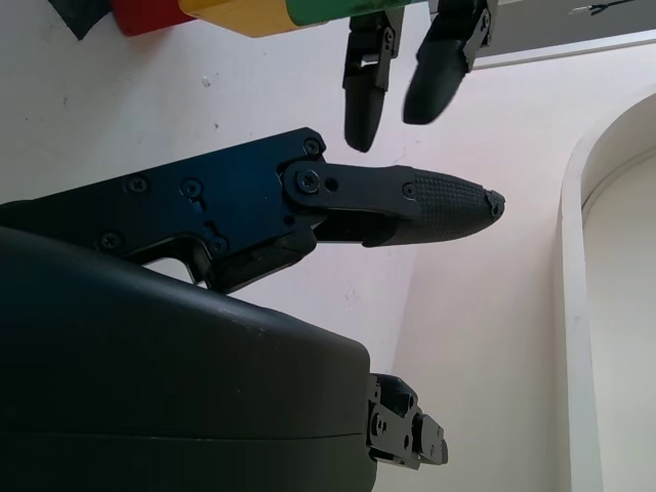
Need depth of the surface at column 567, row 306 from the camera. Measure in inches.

17.5

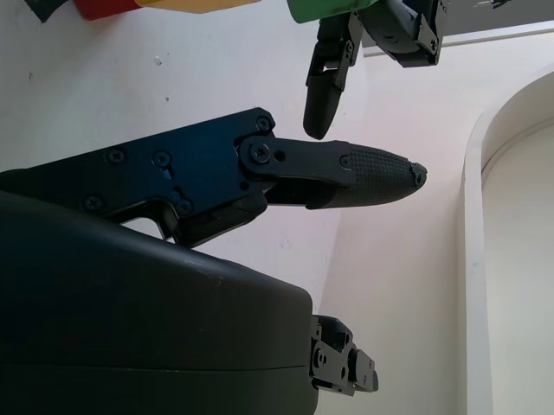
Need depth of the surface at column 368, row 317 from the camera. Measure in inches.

22.8

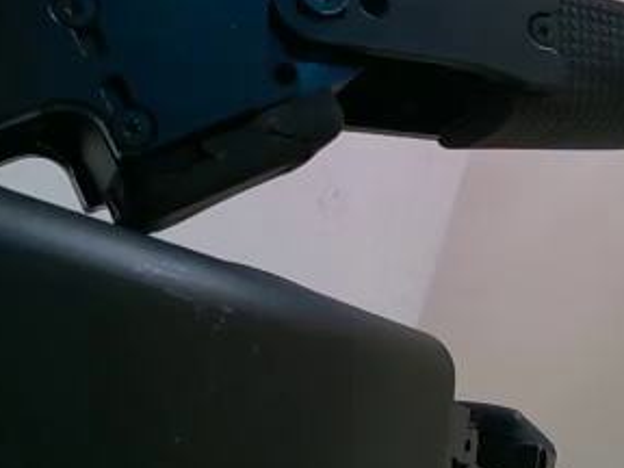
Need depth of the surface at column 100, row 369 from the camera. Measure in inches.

2.6

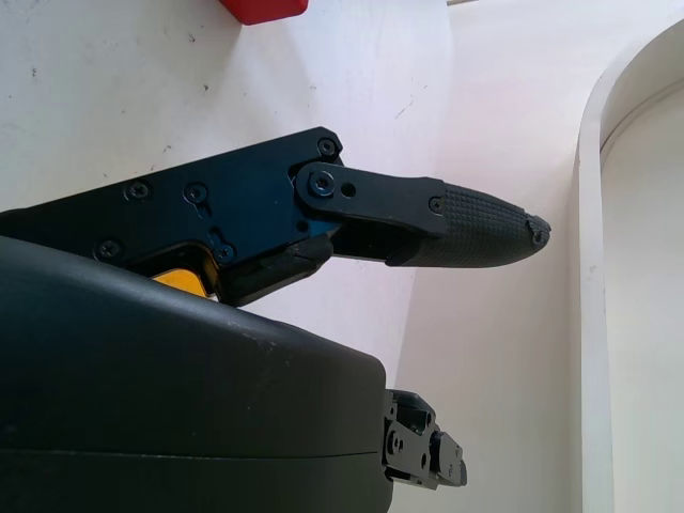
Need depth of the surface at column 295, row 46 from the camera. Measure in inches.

12.4

